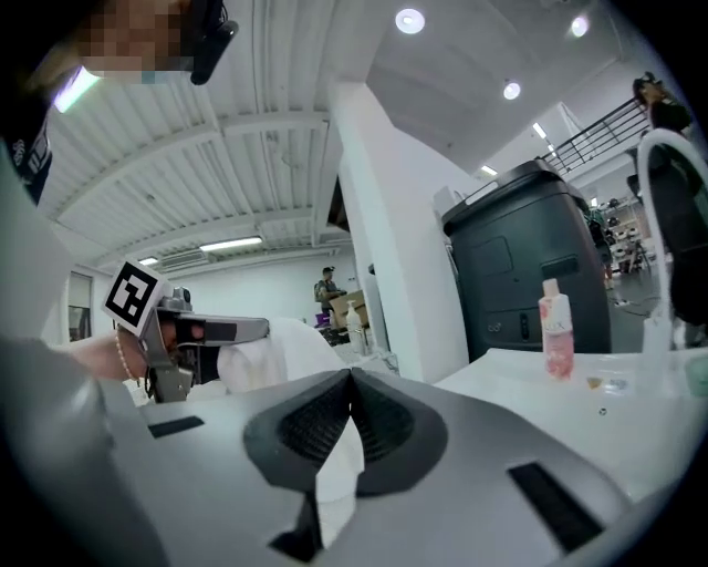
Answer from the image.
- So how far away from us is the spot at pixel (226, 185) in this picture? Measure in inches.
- 68.7 in.
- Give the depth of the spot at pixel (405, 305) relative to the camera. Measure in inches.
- 21.7 in.
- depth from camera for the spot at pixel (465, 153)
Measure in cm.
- 379.7 cm.
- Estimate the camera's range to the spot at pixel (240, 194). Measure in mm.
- 2003 mm.
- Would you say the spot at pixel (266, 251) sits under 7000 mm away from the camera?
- Yep.
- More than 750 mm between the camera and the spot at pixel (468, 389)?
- Nope.
